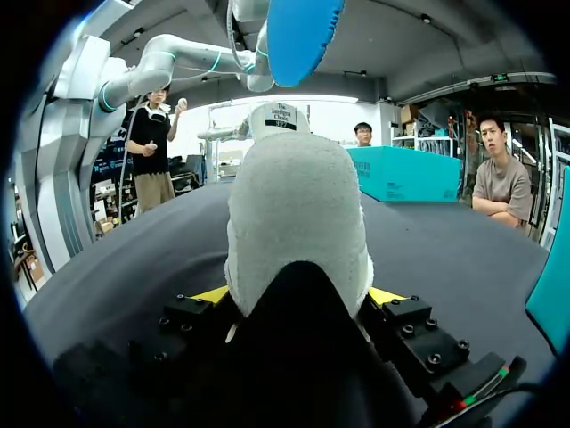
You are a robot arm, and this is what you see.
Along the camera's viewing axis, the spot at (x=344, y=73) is 384.1 centimeters out.
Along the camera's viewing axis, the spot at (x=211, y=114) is 181.6 centimeters out.
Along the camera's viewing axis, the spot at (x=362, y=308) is 9.3 centimeters out.
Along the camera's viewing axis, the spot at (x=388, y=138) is 438.5 centimeters out.
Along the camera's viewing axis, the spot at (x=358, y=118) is 428.9 centimeters out.
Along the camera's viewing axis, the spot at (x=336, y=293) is 7.3 centimeters out.
